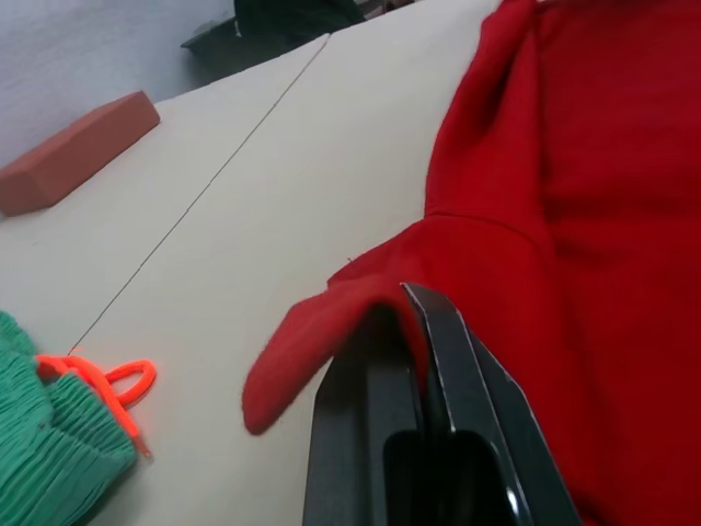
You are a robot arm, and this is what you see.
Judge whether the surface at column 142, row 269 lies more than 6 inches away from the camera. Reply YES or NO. YES
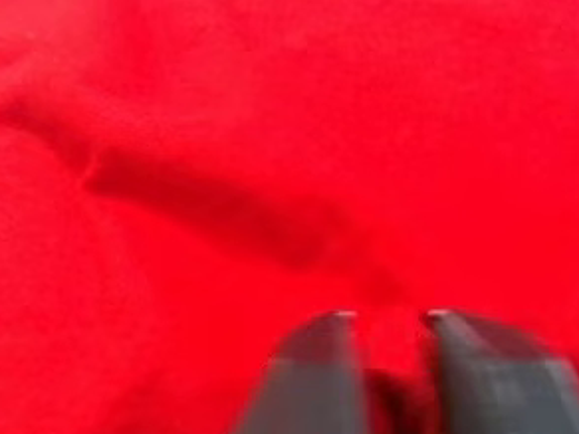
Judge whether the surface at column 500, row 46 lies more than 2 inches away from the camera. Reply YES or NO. YES
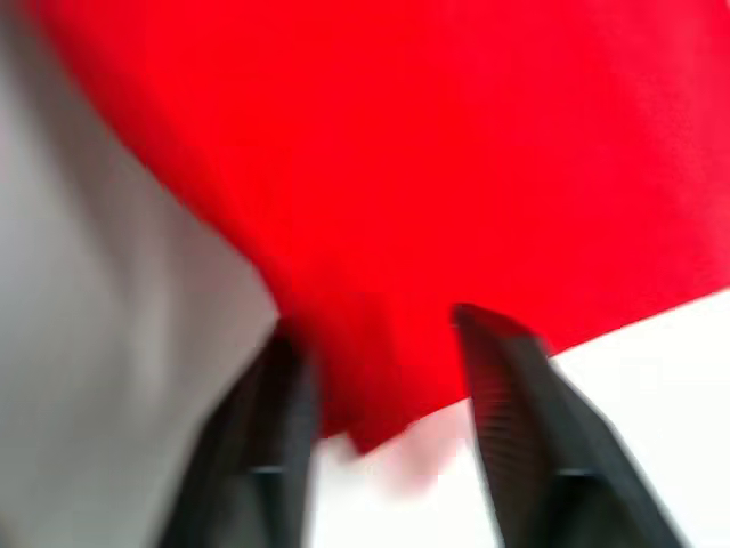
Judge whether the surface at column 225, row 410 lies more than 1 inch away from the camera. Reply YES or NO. YES
